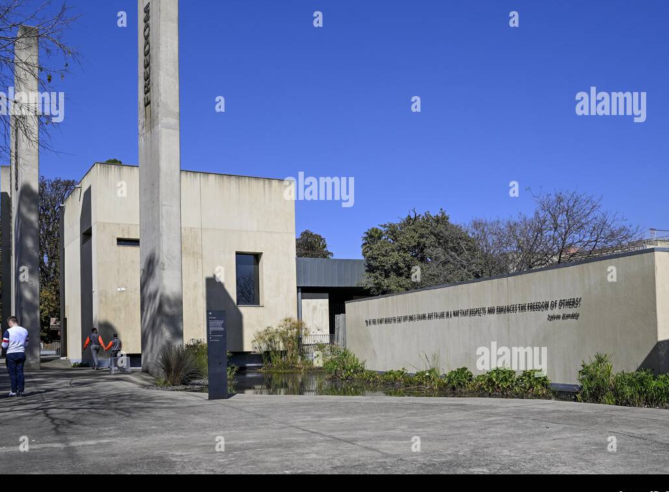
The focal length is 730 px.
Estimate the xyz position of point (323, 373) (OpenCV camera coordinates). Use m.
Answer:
(-0.45, 5.25, 30.19)

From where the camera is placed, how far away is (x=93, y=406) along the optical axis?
14311 millimetres

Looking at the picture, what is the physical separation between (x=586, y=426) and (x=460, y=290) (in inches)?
419

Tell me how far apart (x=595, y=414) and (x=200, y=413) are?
268 inches

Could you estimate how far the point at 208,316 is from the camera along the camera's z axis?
16.1 metres

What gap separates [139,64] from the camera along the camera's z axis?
24099mm

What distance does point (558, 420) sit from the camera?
445 inches

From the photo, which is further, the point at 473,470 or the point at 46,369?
the point at 46,369

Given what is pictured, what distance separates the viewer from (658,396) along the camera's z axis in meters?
13.2

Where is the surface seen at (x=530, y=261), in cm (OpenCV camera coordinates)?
(931, 74, 3485)

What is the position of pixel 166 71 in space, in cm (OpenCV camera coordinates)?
(-523, -542, 2229)

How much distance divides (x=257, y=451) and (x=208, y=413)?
15.6 feet

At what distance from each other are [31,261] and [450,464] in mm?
29472

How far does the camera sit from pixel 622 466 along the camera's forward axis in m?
7.54

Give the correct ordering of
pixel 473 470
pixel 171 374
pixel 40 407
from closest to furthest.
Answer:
pixel 473 470 → pixel 40 407 → pixel 171 374

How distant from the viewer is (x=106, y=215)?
33.4 metres

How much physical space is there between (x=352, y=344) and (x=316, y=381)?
11.7ft

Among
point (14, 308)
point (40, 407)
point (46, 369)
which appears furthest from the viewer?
point (14, 308)

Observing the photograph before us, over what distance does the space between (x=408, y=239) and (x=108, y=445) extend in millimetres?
40293

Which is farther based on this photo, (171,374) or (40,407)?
(171,374)

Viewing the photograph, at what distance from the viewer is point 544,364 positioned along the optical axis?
57.2ft

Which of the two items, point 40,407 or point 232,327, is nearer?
point 40,407
